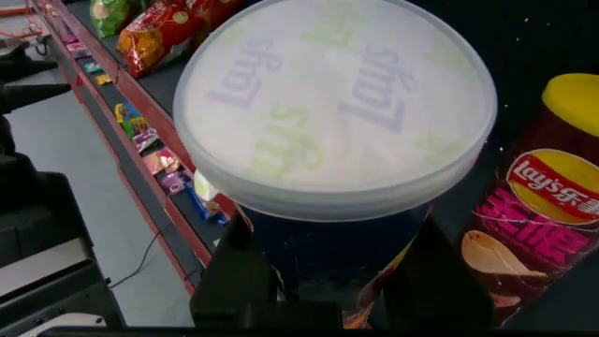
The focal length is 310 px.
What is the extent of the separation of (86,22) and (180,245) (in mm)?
787

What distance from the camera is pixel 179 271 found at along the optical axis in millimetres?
1170

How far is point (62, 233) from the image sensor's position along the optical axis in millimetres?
490

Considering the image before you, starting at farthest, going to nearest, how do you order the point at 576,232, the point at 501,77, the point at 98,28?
the point at 98,28, the point at 501,77, the point at 576,232

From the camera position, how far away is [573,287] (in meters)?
0.291

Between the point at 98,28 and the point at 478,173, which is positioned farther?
the point at 98,28

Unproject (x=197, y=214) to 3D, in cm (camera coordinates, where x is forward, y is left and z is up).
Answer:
(83.3, 28.2, -12.0)

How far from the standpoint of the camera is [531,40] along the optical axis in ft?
1.099

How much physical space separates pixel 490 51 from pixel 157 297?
125.3 centimetres

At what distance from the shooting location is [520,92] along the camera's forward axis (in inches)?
14.29

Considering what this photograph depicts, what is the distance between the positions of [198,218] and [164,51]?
426mm

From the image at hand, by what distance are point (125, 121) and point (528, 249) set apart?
1.216 meters

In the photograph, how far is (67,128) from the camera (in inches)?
72.72

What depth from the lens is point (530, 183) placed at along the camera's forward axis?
17.3cm

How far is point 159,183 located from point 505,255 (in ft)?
2.972

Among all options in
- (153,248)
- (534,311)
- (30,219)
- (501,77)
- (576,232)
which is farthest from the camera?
(153,248)

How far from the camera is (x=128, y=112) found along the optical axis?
3.643ft

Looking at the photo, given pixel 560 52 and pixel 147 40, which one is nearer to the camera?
pixel 560 52

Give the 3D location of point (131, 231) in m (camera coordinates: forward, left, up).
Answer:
(1.322, 0.736, -0.264)

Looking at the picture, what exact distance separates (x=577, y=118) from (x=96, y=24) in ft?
3.061

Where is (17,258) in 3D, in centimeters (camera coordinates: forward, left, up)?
(45.2, 42.3, -13.0)

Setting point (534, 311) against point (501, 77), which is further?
point (501, 77)

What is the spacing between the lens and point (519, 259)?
197 millimetres
